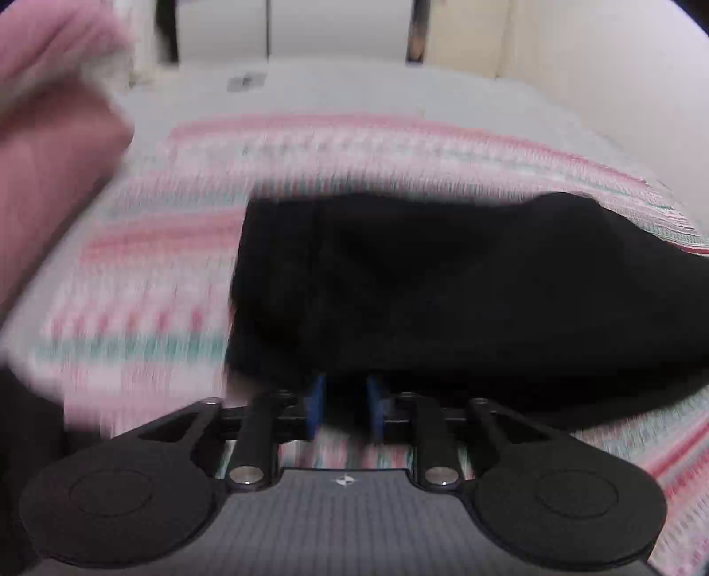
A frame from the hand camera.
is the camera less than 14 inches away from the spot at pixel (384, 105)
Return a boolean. false
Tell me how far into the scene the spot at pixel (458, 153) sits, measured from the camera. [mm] approx. 399 millimetres
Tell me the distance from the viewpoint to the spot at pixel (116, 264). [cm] approx. 22.8 centimetres
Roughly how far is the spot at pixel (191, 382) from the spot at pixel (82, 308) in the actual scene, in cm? approx. 12.5 centimetres
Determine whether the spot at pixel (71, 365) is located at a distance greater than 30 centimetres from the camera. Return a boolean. false
